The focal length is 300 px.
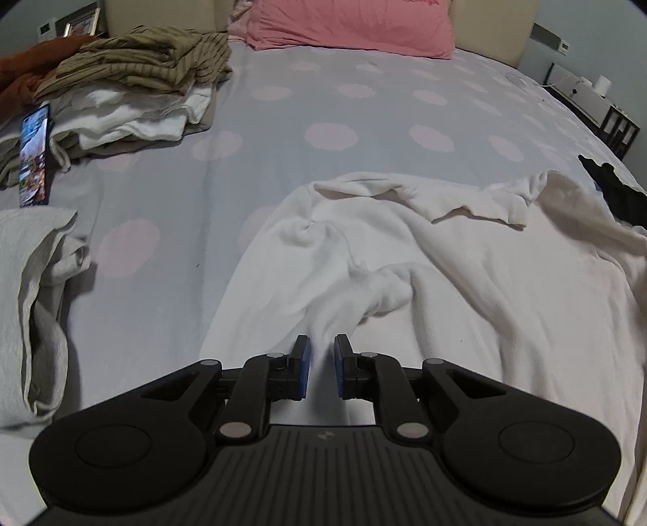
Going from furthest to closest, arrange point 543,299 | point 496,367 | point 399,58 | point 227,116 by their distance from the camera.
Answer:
point 399,58 > point 227,116 > point 543,299 > point 496,367

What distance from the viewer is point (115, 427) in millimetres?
50

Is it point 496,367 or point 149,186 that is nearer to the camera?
point 496,367

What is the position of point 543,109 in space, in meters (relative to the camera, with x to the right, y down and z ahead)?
(0.655, -0.483, 0.624)

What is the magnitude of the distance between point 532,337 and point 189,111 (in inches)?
18.60

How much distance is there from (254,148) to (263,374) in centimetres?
31.6

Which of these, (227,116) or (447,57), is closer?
(227,116)

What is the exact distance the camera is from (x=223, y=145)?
0.342 meters

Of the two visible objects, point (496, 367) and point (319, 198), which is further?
point (319, 198)

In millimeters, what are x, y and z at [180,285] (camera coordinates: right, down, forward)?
(-116, 12, 223)

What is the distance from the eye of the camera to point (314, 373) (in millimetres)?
180

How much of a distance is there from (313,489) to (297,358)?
0.226 feet

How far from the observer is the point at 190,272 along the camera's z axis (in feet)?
0.758

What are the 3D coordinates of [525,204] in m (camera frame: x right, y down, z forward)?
(0.249, -0.082, 0.305)

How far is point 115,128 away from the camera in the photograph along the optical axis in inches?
10.87

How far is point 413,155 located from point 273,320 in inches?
11.15

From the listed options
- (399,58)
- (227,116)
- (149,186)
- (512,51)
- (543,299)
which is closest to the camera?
(543,299)

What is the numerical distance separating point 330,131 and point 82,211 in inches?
13.12

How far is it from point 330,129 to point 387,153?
87mm

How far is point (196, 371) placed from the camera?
0.284ft

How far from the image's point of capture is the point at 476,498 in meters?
0.038

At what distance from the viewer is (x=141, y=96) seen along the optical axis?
271 mm

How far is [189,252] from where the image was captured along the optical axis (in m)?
0.243
